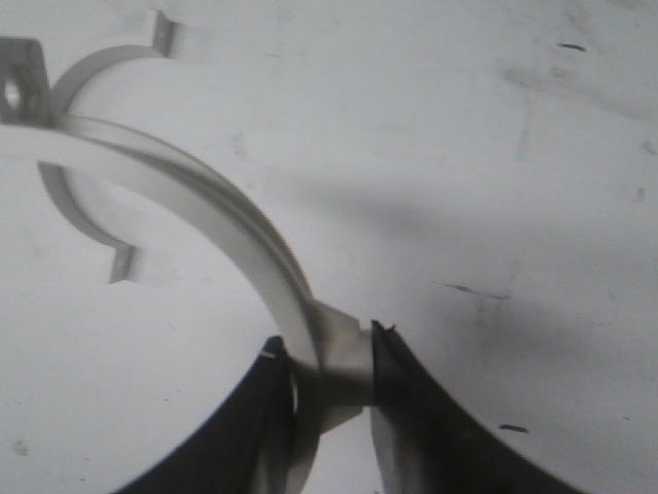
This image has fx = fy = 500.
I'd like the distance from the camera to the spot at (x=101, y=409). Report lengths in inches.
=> 11.9
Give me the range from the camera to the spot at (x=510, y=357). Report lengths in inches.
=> 11.4
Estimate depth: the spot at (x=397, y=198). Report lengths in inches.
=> 11.4
